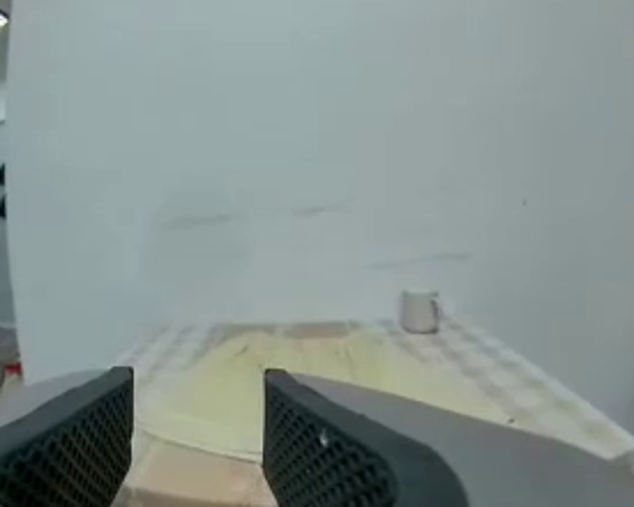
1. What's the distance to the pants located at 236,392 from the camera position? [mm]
562 millimeters
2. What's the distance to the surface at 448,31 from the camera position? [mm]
865 millimeters
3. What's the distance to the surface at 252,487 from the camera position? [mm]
351 millimeters
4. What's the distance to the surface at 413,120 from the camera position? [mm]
884 millimeters
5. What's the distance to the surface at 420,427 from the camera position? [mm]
85 millimeters
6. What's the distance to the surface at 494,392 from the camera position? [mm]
535 millimeters
